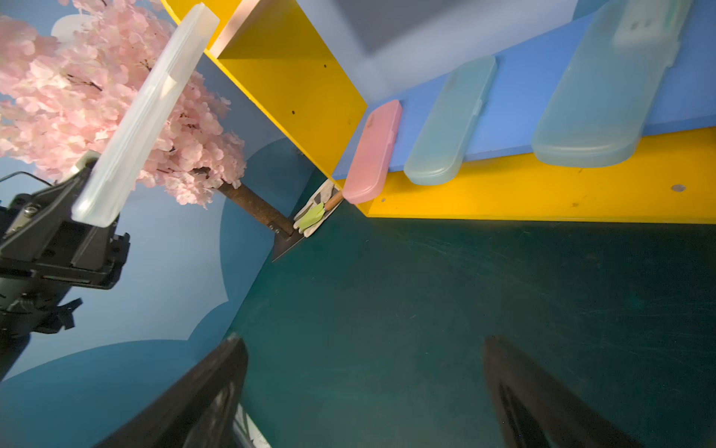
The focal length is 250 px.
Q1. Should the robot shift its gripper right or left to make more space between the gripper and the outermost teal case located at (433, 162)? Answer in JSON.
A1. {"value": "left"}

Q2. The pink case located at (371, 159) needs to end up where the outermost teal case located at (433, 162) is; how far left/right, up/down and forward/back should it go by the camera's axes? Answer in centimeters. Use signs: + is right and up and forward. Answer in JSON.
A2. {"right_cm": 7.6, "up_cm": -2.2, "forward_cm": -9.3}

